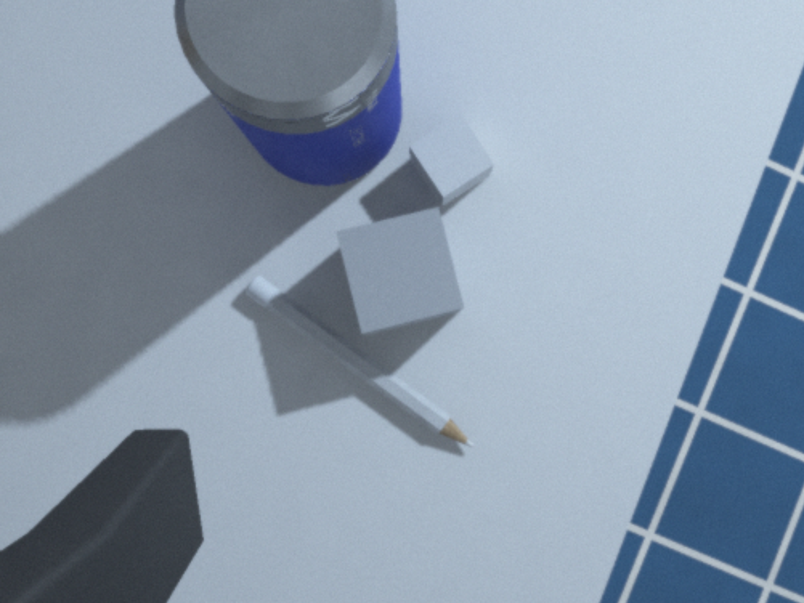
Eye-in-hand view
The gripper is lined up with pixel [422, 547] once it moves 4.7 cm to the left and 15.9 cm down.
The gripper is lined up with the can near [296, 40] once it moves 7.2 cm to the left and 5.1 cm up.
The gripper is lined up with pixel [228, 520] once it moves 12.6 cm to the left and 14.4 cm down.
